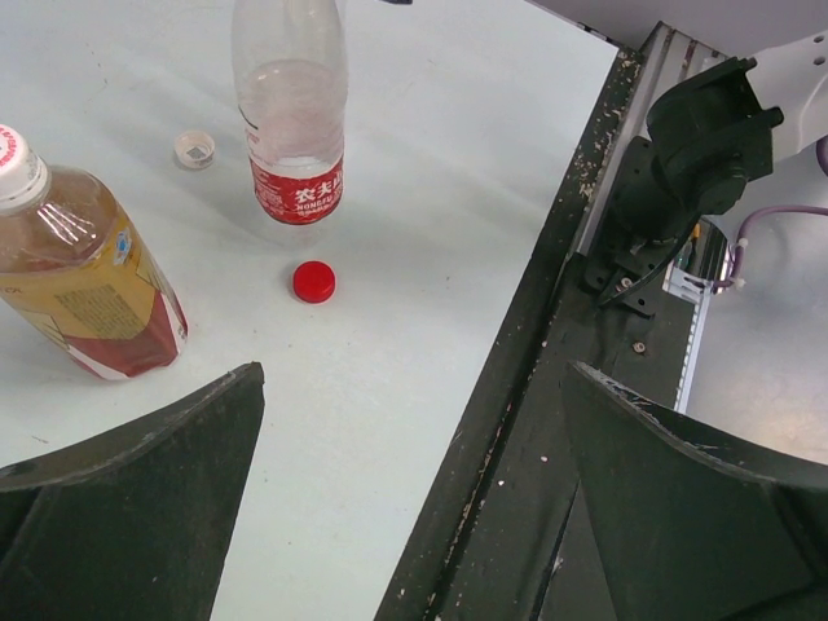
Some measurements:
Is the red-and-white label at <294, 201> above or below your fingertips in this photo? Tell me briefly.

In the photo, the red-and-white label at <294, 201> is above the fingertips.

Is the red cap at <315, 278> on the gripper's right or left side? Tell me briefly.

Left.

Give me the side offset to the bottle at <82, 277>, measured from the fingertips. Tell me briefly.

Close to 15 centimetres to the left.

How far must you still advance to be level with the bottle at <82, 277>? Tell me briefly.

About 8 centimetres, forward only.

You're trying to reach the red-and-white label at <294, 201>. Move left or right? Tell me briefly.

Left, judging by the image.

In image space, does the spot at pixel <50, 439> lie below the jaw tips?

Yes.

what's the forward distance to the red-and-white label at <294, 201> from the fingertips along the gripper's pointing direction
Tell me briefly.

Close to 19 centimetres.

